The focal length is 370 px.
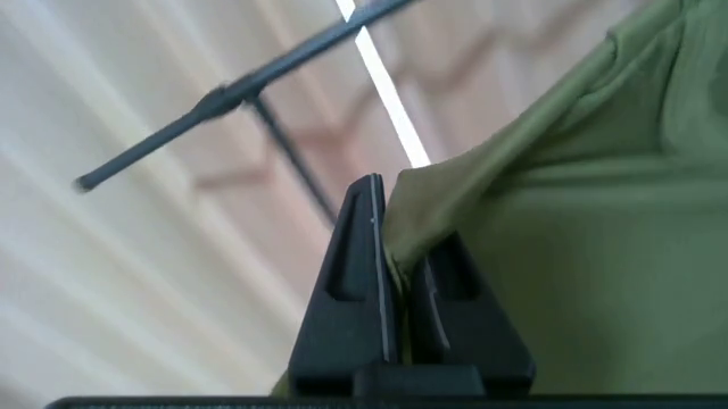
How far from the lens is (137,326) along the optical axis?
2.969ft

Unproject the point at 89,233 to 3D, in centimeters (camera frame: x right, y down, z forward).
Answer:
(-55.2, 6.4, 76.4)

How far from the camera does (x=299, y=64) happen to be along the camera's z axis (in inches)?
17.66

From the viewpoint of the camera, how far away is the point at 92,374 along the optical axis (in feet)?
3.238

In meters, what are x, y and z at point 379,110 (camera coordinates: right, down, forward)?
(0.033, -0.159, 0.655)

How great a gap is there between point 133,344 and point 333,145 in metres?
0.726

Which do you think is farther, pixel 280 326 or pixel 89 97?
pixel 280 326

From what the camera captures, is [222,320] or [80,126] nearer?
[80,126]

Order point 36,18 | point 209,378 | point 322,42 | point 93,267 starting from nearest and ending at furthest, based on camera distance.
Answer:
point 322,42 < point 36,18 < point 93,267 < point 209,378

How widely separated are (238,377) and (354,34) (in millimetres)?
959

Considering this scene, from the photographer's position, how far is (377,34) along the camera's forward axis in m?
0.583

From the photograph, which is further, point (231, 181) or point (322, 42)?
point (231, 181)

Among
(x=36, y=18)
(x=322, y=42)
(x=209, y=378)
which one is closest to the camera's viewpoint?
(x=322, y=42)

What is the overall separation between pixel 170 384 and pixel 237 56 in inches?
36.02

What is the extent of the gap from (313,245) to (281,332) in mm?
280

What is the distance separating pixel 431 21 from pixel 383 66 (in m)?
0.113

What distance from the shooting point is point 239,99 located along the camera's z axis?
0.469 meters

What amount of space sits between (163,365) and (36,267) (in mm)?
384

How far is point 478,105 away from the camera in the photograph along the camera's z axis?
2.291 ft

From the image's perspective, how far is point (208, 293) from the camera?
0.864m

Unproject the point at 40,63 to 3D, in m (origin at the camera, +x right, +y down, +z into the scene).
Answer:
(-0.511, -0.222, 0.603)

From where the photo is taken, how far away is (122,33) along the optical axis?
0.578 metres

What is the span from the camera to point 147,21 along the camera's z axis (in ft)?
1.884
